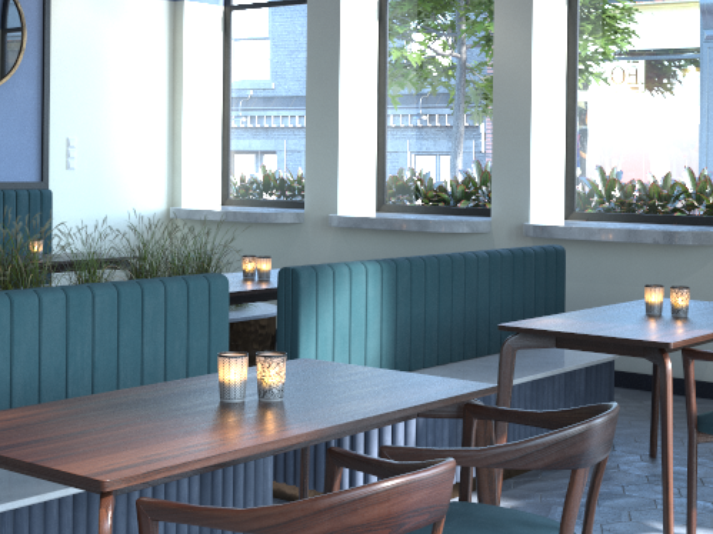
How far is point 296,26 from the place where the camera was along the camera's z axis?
1007 cm

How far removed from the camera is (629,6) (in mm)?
8355

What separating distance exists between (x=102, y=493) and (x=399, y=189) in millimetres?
7198

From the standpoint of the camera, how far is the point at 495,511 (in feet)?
10.8

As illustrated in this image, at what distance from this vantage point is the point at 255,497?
4243 mm

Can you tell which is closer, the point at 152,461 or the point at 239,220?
the point at 152,461

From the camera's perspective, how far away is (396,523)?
93.3 inches

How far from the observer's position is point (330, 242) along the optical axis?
934 cm

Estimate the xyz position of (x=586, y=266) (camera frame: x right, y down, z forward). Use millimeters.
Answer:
(1453, -10, 8113)

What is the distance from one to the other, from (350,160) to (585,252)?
2073 millimetres

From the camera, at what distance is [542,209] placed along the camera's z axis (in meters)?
8.46

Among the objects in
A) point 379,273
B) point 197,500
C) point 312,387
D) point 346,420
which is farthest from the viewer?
point 379,273

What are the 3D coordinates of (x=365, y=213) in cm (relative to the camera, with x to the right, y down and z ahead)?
(6, -40, 938)

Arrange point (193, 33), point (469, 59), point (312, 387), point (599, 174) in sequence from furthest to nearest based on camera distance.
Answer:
point (193, 33) → point (469, 59) → point (599, 174) → point (312, 387)

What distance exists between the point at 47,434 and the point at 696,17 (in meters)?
6.32

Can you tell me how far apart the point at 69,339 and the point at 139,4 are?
20.7 ft

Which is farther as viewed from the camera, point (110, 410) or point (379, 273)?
point (379, 273)

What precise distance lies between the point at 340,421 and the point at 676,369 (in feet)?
17.0

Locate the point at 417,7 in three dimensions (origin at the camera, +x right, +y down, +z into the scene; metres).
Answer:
(0.46, -1.93, 9.35)

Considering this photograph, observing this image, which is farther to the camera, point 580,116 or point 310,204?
point 310,204

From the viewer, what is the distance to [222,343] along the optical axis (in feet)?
15.2

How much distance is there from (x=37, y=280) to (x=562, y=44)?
13.0 ft

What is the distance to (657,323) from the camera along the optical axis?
5.04 metres
